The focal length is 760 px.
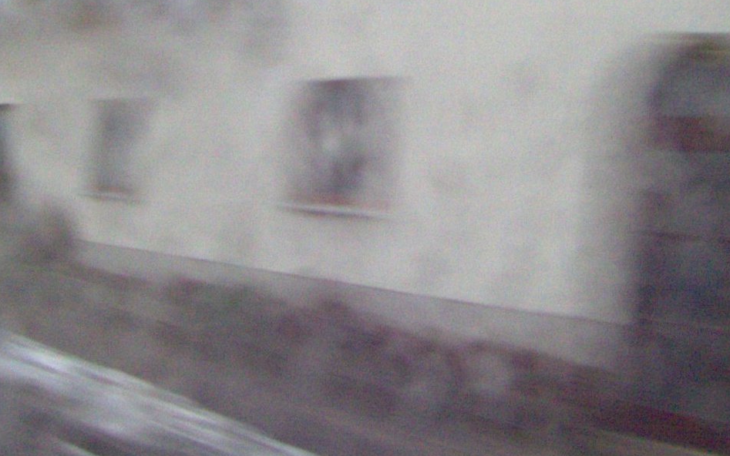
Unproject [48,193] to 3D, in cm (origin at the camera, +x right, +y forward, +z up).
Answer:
(-404, 961, 42)

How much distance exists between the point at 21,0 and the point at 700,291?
8.60 metres

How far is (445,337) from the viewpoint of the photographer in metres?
5.73

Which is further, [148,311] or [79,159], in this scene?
[79,159]

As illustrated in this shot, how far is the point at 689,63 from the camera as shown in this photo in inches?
195

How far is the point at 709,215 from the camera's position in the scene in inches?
194

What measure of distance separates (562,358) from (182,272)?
4128 millimetres

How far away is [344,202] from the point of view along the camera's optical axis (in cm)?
654

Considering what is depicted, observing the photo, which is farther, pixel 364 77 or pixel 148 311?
pixel 148 311

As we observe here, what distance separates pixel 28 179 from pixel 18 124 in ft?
2.61

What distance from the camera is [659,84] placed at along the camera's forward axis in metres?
5.12

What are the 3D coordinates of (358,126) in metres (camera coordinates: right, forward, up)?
(-0.06, 6.51, 0.84)

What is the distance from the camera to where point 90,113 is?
357 inches

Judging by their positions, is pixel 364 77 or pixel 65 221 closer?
pixel 364 77

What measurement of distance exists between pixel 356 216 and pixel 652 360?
2512 millimetres

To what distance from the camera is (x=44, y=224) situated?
919 centimetres

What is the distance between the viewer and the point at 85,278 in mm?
8545

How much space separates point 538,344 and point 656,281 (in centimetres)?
88

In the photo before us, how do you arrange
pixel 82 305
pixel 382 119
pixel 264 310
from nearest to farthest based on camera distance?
1. pixel 382 119
2. pixel 264 310
3. pixel 82 305

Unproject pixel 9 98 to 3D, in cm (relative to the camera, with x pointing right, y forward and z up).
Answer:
(-495, 1041, 173)

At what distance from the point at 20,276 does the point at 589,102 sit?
6.88 meters

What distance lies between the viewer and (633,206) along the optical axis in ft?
16.9

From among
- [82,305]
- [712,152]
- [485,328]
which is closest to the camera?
[712,152]
